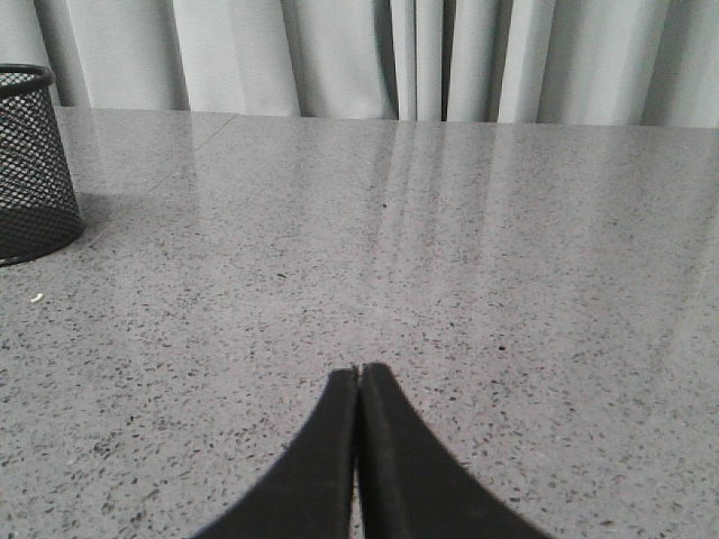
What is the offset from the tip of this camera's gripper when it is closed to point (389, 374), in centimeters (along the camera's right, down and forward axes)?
(0.4, -0.9, -0.9)

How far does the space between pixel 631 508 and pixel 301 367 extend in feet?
0.436

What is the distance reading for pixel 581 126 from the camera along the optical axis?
60.1cm

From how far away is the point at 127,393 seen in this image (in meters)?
0.224

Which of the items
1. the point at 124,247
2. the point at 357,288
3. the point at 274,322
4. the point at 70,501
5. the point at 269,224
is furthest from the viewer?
the point at 269,224

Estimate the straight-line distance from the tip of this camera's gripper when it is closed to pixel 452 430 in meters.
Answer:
0.103

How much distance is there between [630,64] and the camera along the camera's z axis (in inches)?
22.76

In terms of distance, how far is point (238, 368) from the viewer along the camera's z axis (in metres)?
0.238

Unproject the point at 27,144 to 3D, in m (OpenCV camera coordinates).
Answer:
(-0.183, -0.062, 0.302)

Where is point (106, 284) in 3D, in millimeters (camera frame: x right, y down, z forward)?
(-139, 14, 298)

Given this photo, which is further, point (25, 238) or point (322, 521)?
point (25, 238)

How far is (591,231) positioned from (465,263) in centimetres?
10.2

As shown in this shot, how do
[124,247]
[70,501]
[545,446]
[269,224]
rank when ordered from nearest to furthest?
[70,501] < [545,446] < [124,247] < [269,224]

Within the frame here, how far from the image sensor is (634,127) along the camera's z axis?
60.3cm

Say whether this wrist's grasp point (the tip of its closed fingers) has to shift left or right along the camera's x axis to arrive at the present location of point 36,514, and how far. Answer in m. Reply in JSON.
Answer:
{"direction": "left", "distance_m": 0.104}

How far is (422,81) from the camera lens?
0.609 metres

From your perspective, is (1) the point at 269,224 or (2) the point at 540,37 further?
(2) the point at 540,37

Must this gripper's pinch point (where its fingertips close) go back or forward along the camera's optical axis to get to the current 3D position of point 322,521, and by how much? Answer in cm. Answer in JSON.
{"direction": "back", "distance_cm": 5.4}

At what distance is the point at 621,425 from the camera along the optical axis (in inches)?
8.40

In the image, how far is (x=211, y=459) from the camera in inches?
7.68

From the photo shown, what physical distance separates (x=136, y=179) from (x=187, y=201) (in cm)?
6.8

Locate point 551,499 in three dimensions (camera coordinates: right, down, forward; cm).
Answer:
(6.2, 8.0, 18.3)

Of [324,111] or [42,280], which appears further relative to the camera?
[324,111]

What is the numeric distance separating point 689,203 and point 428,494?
0.419 metres

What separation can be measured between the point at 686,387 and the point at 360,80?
0.501 metres

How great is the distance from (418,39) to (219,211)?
0.327 metres

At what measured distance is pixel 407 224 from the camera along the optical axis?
37.4 centimetres
